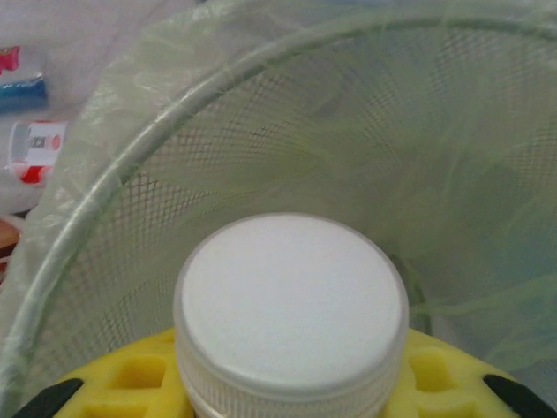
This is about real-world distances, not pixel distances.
The estimated distance from point [417, 378] to point [93, 51] is 48.6 cm.
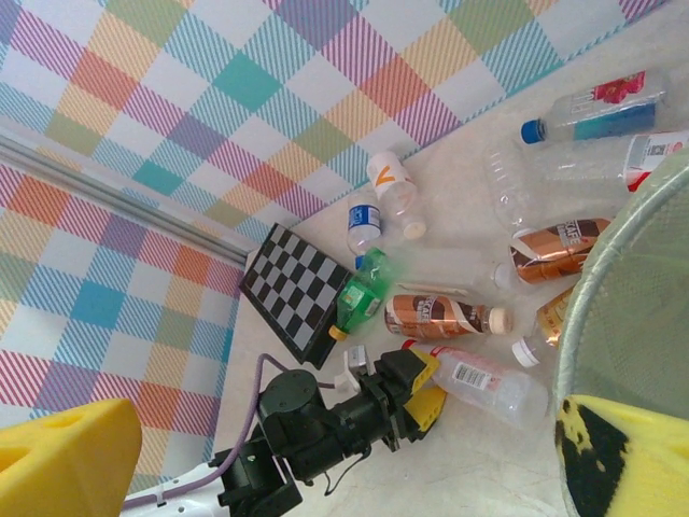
The estimated distance from point [370, 400] to point [240, 351] is 56.7 cm.
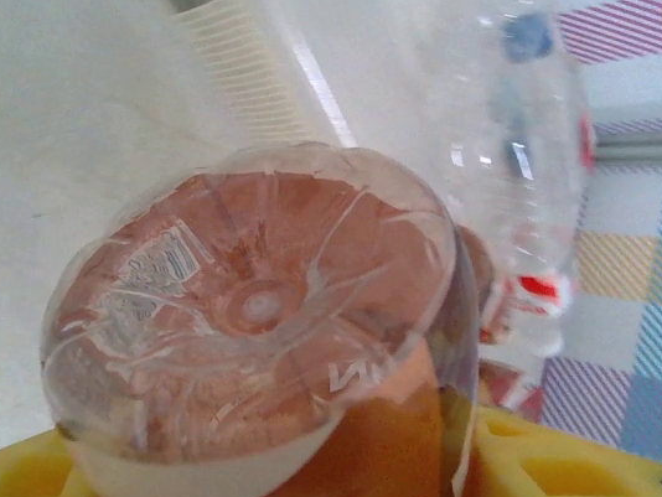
The estimated distance from point [77, 207] to point [470, 26] is 30.1 cm.
